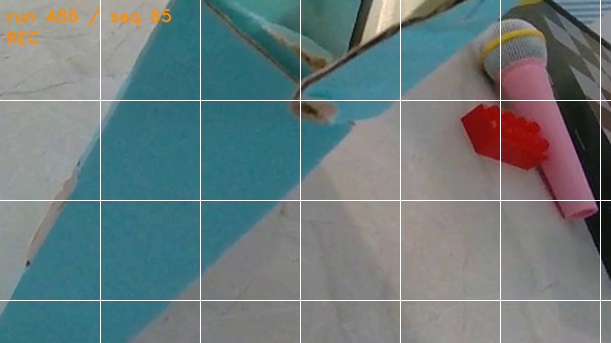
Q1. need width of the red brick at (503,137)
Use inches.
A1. Roughly 1.4 inches.

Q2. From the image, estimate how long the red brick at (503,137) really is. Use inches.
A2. I'd guess 2.7 inches.

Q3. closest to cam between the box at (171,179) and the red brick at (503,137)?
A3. Looks like the box.

